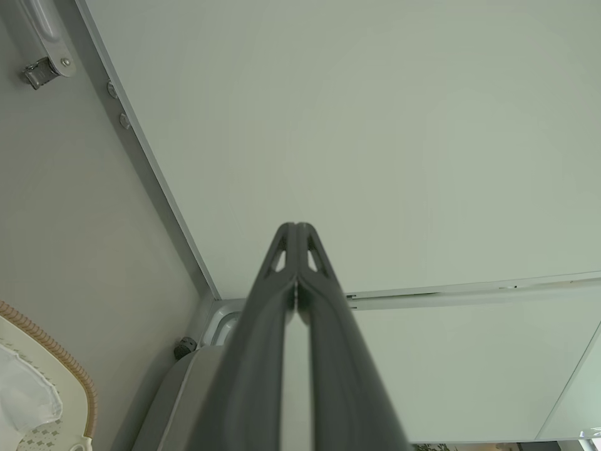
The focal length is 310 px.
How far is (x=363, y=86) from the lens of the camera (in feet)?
1.884

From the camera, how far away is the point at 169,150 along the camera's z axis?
26.65 inches

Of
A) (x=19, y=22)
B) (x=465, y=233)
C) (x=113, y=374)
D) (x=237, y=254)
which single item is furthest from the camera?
(x=237, y=254)

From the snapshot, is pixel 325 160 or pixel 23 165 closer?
pixel 23 165

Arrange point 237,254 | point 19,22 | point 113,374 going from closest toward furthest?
point 19,22
point 113,374
point 237,254

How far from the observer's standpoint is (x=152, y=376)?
73.0cm

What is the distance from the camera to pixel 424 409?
4.166ft

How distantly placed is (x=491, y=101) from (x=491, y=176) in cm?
16.6

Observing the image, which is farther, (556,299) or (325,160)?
(556,299)

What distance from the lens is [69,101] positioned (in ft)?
1.840

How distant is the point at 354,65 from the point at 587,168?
1.735ft

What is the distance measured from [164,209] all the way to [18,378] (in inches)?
21.11

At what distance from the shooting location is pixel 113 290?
632 millimetres

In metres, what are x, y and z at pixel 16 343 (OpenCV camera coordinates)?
(-0.332, 0.139, 0.333)

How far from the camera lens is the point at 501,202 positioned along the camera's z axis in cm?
69.7

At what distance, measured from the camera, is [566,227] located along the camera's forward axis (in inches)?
28.41

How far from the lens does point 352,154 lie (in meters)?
0.657

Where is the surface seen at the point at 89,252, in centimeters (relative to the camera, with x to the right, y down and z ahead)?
(-41.7, 5.3, 58.0)

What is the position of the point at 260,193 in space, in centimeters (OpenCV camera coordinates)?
(-9.7, -7.7, 73.1)

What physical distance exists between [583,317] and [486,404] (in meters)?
0.550

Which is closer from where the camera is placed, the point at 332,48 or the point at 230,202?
the point at 332,48

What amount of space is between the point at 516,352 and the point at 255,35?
118.2 centimetres

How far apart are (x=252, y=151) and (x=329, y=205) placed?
223 millimetres
